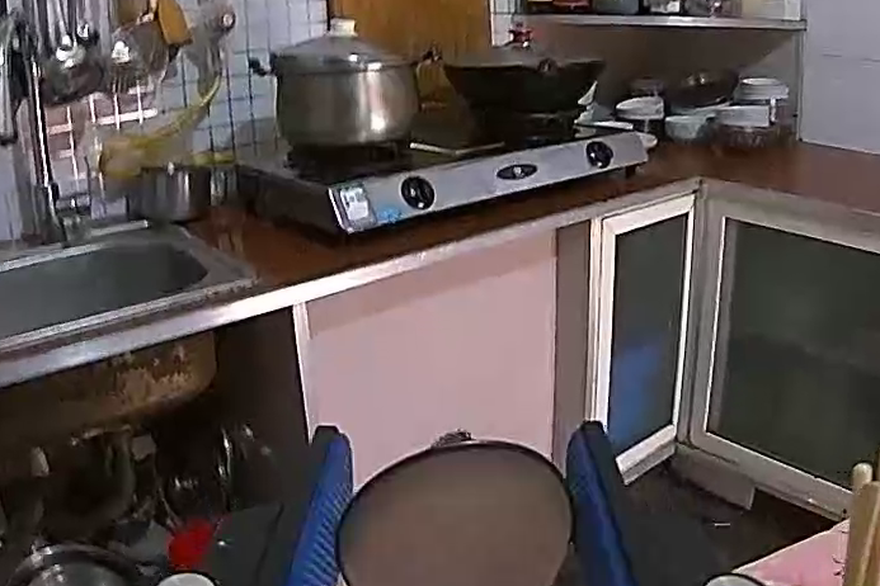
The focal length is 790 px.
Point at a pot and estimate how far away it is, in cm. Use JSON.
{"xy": [343, 84], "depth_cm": 119.9}
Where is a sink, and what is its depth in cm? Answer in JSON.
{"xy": [51, 287], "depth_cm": 101.8}
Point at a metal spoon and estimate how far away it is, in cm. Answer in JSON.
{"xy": [457, 553], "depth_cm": 10.6}
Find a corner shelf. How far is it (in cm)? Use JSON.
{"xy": [690, 22], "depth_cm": 169.8}
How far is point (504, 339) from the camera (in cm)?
136.0
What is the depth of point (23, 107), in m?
1.159
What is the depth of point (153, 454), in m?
1.362
